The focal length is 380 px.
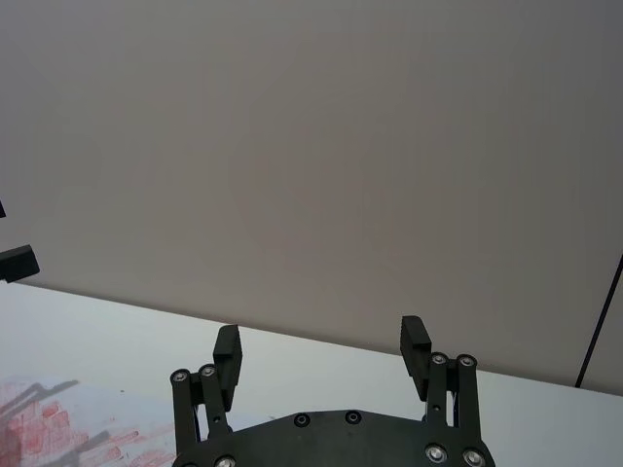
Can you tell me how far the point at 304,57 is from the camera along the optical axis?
343 millimetres

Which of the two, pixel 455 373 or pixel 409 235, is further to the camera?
pixel 409 235

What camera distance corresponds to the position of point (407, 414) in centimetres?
35.4

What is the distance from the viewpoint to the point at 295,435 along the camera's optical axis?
97 millimetres

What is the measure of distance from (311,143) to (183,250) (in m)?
0.20

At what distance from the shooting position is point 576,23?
30.5 centimetres

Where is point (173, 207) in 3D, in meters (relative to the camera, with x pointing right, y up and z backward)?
(-0.157, 0.029, -0.428)

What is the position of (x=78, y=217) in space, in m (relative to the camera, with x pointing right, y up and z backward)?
(-0.283, 0.019, -0.457)

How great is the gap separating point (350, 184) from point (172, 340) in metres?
0.26

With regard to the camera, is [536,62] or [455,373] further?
[536,62]

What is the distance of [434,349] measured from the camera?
0.44 m

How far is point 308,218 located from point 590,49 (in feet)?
0.93

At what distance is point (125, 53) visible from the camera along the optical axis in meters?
0.38

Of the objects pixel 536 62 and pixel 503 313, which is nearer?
pixel 536 62

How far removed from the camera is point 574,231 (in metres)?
0.36

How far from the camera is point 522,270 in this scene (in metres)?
0.39

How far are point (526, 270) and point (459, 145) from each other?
0.15m

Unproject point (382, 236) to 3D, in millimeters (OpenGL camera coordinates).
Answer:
(71, -4, -399)

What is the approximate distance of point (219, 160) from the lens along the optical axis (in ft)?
1.30

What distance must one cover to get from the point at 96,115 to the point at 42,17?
10.2 centimetres

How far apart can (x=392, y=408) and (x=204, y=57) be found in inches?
14.83

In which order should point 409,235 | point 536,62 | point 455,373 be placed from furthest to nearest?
point 409,235 → point 536,62 → point 455,373

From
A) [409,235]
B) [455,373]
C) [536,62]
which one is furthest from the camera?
[409,235]
